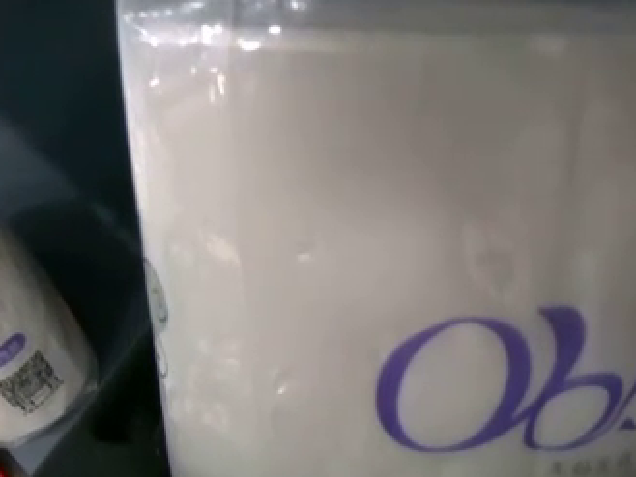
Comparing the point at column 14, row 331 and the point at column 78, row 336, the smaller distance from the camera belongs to the point at column 14, row 331.
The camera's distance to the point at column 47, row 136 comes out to 50.7 centimeters.
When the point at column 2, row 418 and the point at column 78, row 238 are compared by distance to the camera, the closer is the point at column 2, row 418.
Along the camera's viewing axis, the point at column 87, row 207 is 45.5 centimeters out.
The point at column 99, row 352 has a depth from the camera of 37.2 centimeters.
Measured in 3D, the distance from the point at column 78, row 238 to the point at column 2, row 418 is 14.7 centimeters.
